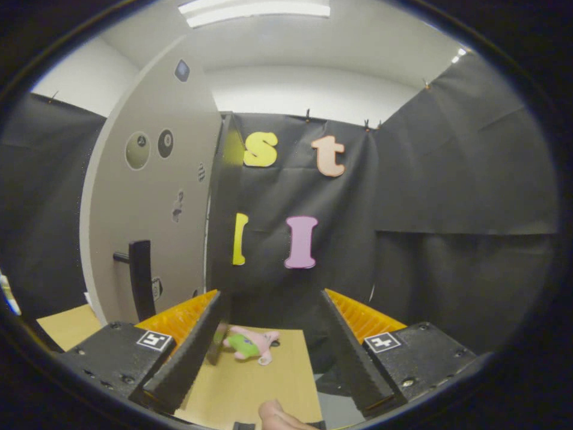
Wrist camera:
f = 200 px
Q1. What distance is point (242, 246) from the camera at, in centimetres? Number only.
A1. 99

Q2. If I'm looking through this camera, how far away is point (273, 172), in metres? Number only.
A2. 1.03

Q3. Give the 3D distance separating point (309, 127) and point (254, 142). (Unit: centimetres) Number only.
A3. 35

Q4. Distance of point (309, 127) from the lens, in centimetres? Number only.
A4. 107

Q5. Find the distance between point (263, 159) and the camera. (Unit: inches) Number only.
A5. 40

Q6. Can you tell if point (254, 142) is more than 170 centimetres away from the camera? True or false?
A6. False.

